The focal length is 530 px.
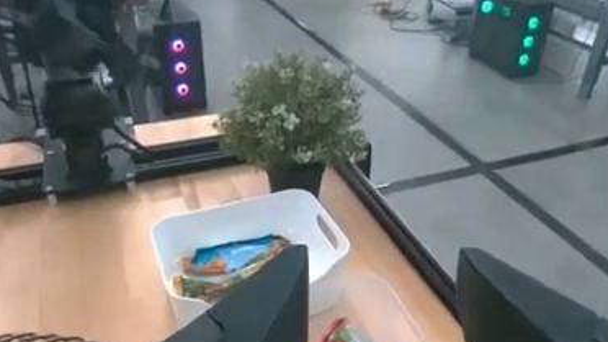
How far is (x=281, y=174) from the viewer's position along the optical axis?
69.8 centimetres

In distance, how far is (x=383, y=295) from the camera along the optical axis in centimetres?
61.7

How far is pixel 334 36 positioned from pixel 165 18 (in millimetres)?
1771

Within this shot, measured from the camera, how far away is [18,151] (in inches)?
34.30

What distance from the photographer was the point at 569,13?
368.9 centimetres

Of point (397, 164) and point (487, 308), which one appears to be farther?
point (397, 164)

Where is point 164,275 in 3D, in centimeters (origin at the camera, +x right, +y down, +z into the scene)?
(-14.1, 10.6, 54.1)

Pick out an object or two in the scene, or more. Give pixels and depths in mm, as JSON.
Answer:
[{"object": "plant", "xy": [291, 117], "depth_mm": 629}]

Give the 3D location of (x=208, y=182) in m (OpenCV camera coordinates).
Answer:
(-0.145, 0.018, 0.820)

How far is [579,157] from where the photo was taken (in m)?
2.70

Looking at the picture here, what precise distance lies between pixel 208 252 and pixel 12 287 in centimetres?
22.8

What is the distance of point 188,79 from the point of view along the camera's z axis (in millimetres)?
2896

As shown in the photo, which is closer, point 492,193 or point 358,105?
point 358,105

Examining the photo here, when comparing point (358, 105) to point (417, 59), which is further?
point (417, 59)

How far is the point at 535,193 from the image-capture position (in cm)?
240.4

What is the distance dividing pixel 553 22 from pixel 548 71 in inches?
13.56

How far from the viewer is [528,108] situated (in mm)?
3214

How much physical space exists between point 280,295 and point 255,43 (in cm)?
398.3
